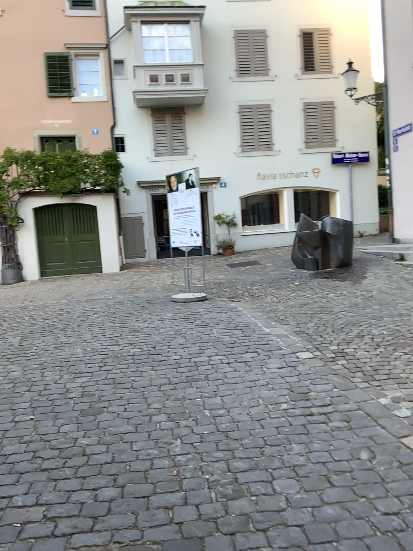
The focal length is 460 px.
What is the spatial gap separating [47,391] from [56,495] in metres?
1.59

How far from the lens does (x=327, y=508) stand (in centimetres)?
212

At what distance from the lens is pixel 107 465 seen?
2598 millimetres

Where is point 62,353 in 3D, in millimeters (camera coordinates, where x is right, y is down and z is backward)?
(-1533, 894, -4887)

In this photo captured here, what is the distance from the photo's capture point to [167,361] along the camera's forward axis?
4480 millimetres

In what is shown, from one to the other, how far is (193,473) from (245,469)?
0.28m

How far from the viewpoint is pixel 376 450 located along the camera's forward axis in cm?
262

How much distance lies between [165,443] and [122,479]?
429 millimetres

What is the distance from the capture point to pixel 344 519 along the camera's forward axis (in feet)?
6.70

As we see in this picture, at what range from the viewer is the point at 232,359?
4453 mm

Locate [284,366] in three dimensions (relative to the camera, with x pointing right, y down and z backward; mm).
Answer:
(716, 880, -4168)

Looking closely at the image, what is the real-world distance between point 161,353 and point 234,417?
1754 mm

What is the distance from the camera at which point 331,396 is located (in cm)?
341

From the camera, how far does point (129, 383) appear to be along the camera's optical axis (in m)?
3.94

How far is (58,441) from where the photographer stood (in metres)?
2.93

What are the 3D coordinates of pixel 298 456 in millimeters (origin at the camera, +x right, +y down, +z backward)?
(530, 1059, -2588)
